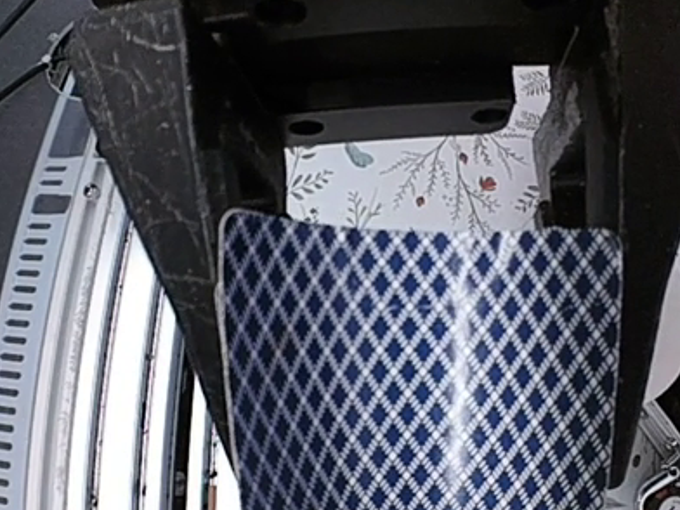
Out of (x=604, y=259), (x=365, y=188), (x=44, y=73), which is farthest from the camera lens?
(x=44, y=73)

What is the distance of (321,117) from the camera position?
0.398 ft

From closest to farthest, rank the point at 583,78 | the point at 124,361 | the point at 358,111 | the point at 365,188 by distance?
the point at 583,78, the point at 358,111, the point at 124,361, the point at 365,188

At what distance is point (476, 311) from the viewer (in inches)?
2.50

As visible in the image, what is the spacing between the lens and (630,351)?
0.075 meters

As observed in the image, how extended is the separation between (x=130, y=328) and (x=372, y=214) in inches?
6.59

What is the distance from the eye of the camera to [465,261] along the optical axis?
6.4 centimetres

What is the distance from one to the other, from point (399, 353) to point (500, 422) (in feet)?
0.046

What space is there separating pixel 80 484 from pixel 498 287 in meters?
0.325

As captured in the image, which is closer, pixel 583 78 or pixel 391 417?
pixel 391 417

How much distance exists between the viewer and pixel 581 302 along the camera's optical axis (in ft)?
0.205

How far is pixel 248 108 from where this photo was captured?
99mm

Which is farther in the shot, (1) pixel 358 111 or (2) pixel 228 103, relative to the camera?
(1) pixel 358 111

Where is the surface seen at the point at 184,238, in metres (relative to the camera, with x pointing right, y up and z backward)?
(-0.021, 0.002, -0.079)

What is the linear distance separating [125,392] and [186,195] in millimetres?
289

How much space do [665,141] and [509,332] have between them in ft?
0.114

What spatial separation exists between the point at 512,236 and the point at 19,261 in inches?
14.83

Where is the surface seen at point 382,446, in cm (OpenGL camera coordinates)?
(0.5, -2.2, -6.5)

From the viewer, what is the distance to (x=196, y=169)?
7.6cm

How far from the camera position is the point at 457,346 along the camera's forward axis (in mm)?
64

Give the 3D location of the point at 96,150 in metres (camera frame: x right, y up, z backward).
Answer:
(-0.171, 0.073, -0.386)

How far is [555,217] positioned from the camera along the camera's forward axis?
110mm
